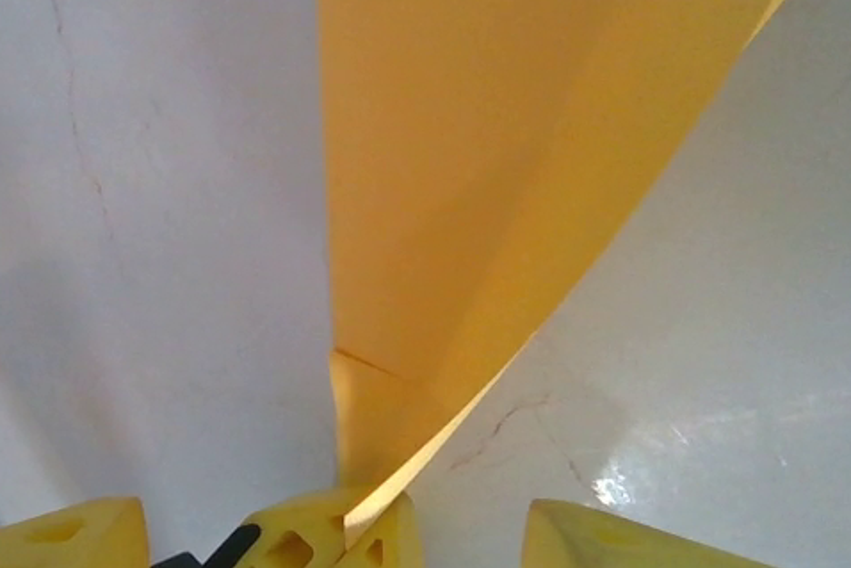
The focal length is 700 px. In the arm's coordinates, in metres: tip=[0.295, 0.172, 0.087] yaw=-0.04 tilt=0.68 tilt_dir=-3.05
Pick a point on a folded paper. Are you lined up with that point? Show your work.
Folded paper: pixel (508, 123)
Where the gripper would land if lowered vertically: (564, 296)
Gap right in the image ~ -0.016 m
Gap up in the image ~ 0.033 m
Image right, in the arm's axes = (cos(yaw), sin(yaw)) = (cos(-0.04), sin(-0.04)) = (0.999, -0.040)
Image up, in the arm's axes = (-sin(yaw), cos(yaw)) = (0.040, 0.999)
Move = gap right * image right + gap up * image up = -0.016 * (0.999, -0.040) + 0.033 * (0.040, 0.999) = (-0.015, 0.034) m
Goal = tip + move = (0.295, 0.172) + (-0.015, 0.034) = (0.280, 0.206) m
Distance to move = sqrt((-0.015)**2 + 0.034**2) = 0.037 m
Lined up (within 0.02 m)? 0.037 >= 0.02, so no
